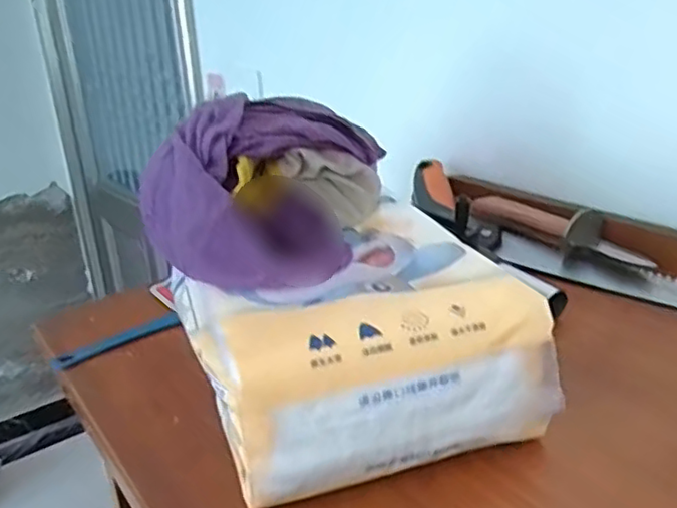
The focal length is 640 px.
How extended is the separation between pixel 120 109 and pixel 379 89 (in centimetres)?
72.8

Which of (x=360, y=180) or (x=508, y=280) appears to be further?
(x=360, y=180)

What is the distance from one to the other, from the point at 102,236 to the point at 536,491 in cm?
191.7

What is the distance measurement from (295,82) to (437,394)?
1046 mm

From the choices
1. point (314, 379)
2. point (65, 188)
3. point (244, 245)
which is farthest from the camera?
point (65, 188)

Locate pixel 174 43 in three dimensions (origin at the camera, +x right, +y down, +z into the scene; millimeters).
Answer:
(-357, -455, 1380)

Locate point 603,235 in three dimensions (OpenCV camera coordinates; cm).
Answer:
(21.9, -1.5, 54.2)

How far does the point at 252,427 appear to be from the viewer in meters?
0.28

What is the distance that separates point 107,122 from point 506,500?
162.5 centimetres

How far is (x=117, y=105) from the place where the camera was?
1669 millimetres

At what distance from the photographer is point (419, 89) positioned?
4.405 ft

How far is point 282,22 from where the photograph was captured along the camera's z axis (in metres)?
1.20

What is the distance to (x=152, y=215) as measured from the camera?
393 millimetres

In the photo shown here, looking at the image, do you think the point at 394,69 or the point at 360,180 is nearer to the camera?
the point at 360,180

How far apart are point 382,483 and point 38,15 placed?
1.73 m

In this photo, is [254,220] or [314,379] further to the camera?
[254,220]

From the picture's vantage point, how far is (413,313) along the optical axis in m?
0.31

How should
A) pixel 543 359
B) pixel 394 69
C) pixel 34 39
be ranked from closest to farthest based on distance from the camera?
pixel 543 359
pixel 394 69
pixel 34 39

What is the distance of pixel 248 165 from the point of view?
0.40 meters

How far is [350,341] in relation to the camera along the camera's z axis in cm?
29.4

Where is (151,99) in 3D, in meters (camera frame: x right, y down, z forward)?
(-0.447, -0.368, 1.521)

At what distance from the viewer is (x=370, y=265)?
355 millimetres

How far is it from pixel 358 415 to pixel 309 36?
104.9 centimetres
